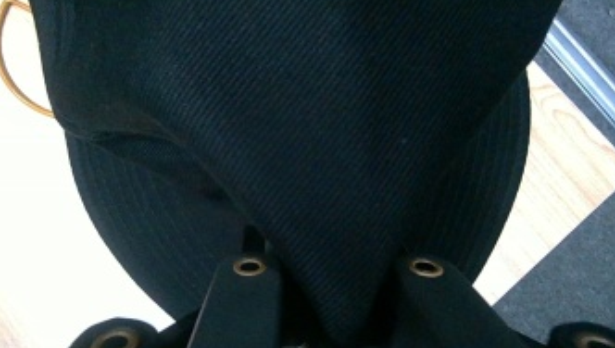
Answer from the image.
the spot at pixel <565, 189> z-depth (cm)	38.6
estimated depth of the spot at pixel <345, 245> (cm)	8.0
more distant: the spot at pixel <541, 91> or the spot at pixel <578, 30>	spot at pixel <578, 30>
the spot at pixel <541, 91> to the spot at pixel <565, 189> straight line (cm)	9.5
